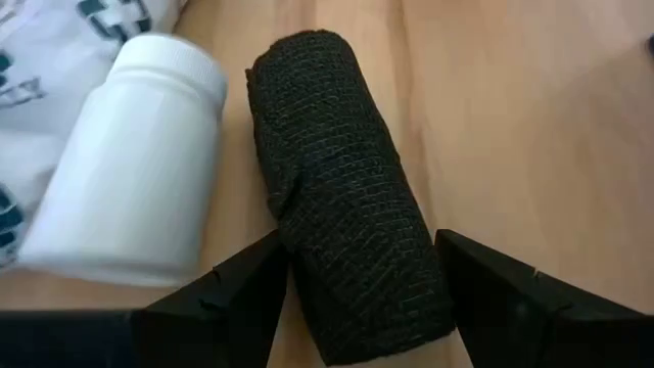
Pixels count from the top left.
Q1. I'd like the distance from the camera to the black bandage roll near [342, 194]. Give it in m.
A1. Around 0.085 m.

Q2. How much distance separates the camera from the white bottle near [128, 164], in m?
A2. Around 0.083 m.

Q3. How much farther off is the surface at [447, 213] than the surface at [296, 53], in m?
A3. Around 0.029 m.

